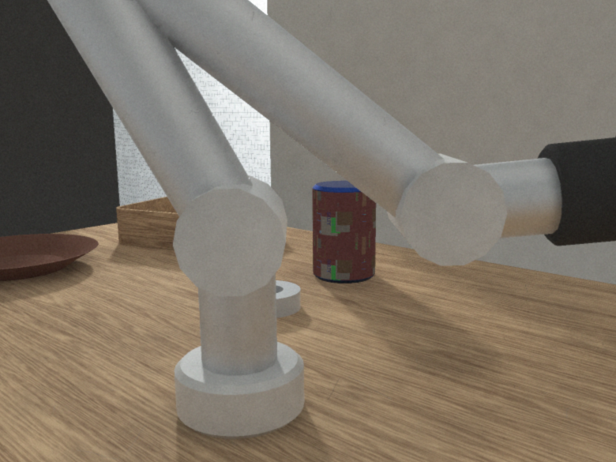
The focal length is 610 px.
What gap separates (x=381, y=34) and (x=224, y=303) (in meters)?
0.851

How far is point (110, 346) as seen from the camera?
0.519 meters

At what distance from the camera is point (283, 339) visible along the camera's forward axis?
1.738 ft

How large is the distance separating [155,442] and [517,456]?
0.214 metres

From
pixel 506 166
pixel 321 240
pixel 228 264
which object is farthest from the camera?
pixel 321 240

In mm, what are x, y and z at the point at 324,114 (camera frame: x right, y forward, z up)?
(10, 361, 69)

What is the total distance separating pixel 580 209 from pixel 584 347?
0.188m

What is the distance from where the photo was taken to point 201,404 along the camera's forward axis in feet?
1.209

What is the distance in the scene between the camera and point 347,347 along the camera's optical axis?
51.1 centimetres

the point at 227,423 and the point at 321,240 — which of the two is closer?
the point at 227,423

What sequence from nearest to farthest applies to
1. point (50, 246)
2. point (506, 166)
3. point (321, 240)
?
point (506, 166)
point (321, 240)
point (50, 246)

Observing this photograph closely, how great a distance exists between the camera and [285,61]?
35.4 centimetres

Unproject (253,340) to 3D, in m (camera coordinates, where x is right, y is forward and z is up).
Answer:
(-0.033, 0.378, -0.068)

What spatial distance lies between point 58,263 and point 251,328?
0.435m

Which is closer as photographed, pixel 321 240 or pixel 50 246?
pixel 321 240

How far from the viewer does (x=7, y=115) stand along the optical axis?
1.207 m

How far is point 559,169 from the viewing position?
14.75 inches

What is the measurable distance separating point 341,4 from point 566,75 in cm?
45.3

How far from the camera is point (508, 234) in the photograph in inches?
15.41

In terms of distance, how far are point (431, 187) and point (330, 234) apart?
32.4 centimetres

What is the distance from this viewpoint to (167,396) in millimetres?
427

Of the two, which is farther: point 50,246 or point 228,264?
point 50,246

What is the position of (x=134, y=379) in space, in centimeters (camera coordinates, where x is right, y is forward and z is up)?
(-12.9, 45.5, -11.1)
